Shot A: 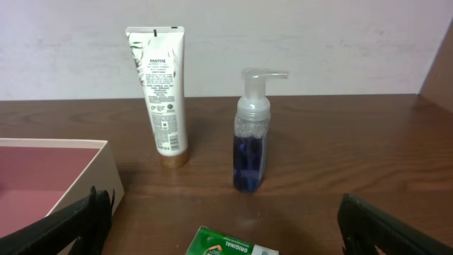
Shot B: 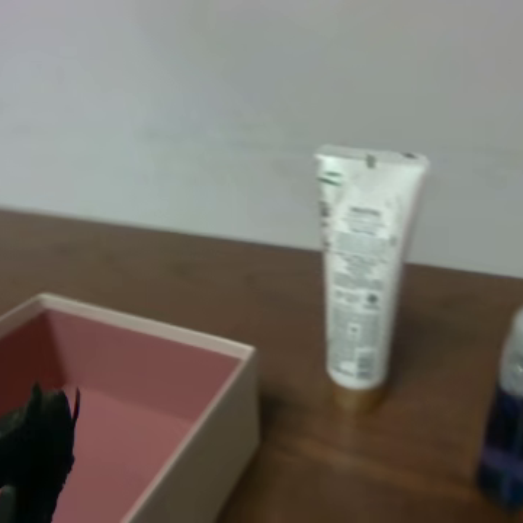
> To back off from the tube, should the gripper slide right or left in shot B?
left
